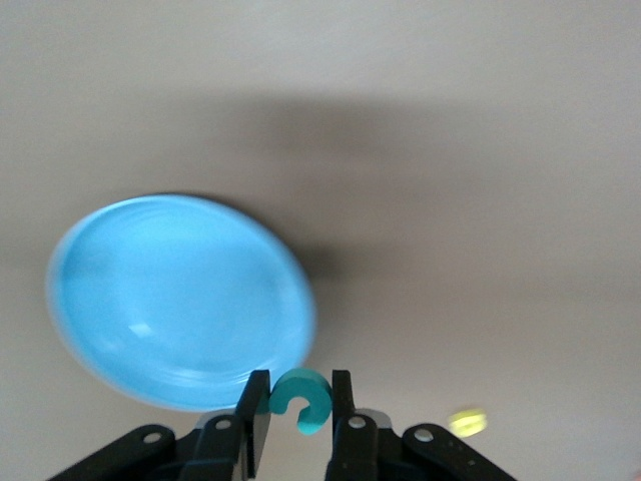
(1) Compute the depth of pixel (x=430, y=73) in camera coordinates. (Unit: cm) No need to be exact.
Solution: roughly 25 cm
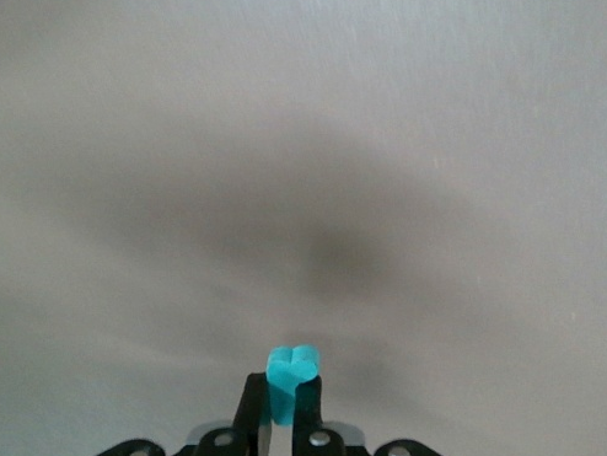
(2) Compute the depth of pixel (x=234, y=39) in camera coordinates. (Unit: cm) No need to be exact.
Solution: roughly 15 cm
